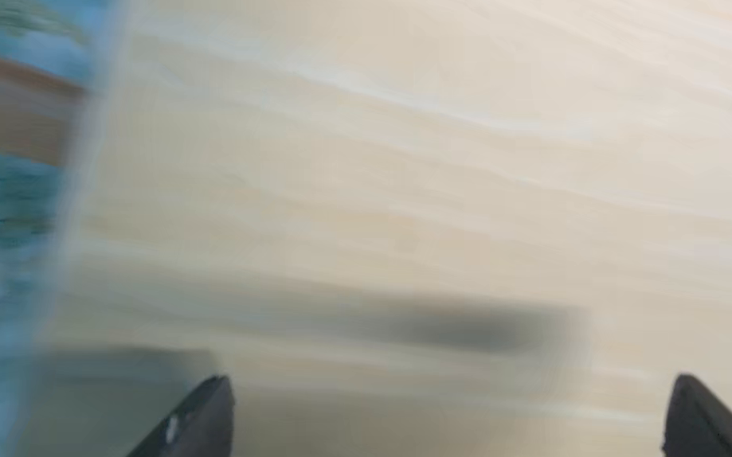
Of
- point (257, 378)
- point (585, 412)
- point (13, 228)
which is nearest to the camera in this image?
point (257, 378)

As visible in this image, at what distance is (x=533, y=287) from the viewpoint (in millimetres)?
120

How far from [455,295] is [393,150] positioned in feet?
0.110

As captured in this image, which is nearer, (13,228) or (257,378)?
(257,378)

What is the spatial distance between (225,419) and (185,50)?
6.0 cm

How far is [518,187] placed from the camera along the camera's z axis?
11.1 cm

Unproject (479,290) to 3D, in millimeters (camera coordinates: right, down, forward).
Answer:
(25, 12, 118)

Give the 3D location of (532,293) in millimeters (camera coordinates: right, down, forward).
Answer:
(38, 13, 120)

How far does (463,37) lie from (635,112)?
4.4cm

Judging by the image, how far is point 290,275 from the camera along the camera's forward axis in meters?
0.108

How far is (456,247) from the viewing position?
113mm

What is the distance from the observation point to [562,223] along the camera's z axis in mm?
116

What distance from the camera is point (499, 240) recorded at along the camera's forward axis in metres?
0.114

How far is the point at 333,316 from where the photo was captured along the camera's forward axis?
11.3 centimetres

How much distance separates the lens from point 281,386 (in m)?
0.116

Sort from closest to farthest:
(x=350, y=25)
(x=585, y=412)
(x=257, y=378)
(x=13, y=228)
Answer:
(x=350, y=25) < (x=257, y=378) < (x=585, y=412) < (x=13, y=228)

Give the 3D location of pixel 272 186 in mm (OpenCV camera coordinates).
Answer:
(-16, -8, 102)

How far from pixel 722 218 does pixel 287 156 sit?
104 mm

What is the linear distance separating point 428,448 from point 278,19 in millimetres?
92

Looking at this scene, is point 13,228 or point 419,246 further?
point 13,228

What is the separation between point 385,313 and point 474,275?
2.0cm

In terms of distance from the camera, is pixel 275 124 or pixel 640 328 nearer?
pixel 275 124

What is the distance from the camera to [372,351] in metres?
0.118
